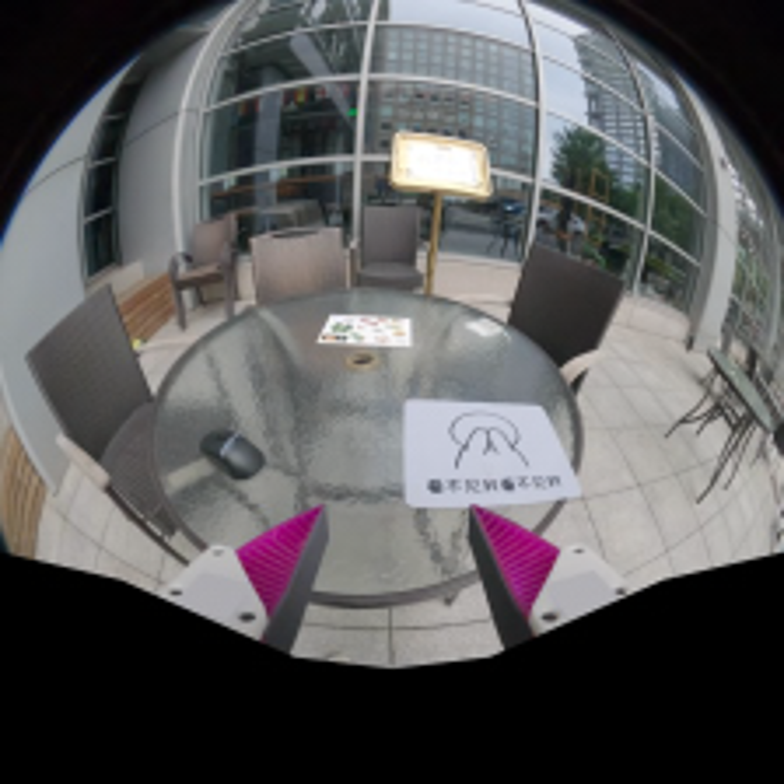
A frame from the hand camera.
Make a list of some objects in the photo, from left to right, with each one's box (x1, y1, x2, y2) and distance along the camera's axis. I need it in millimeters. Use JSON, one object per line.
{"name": "wooden bench", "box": [116, 273, 175, 340], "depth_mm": 2201}
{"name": "black metal table", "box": [154, 290, 581, 606], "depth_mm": 457}
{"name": "brown wicker chair", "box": [168, 214, 238, 329], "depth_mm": 2458}
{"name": "black computer mouse", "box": [200, 430, 266, 480], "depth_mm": 381}
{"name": "brown wicker chair", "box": [252, 228, 346, 304], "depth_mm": 1423}
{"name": "white sticker sheet", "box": [318, 315, 413, 346], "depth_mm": 722}
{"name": "brown wicker chair", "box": [354, 206, 424, 290], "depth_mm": 2539}
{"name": "gold sign stand", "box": [388, 133, 494, 298], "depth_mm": 1002}
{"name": "white mouse pad", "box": [402, 399, 581, 508], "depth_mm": 432}
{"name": "brown wicker chair", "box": [508, 245, 623, 392], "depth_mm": 1141}

